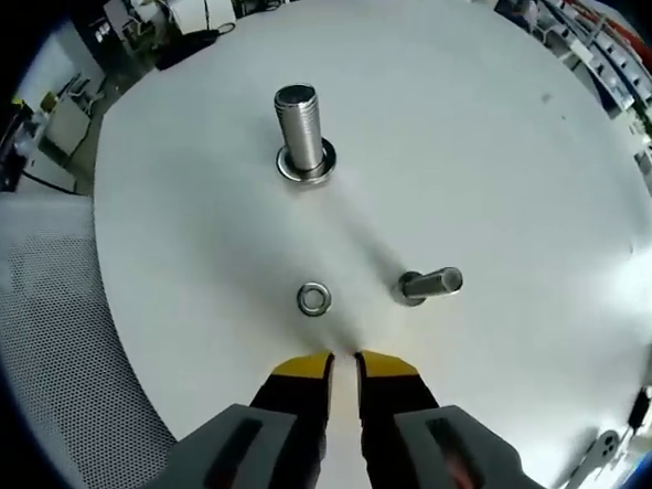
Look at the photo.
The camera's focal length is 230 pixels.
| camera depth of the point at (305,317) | 4.9 inches |
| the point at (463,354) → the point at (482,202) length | 4.1 inches |
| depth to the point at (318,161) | 5.0 inches |
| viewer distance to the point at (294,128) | 3.8 inches |
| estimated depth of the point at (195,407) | 4.3 inches |
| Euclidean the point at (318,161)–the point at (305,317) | 3.4 inches |
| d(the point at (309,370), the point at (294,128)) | 4.1 inches |
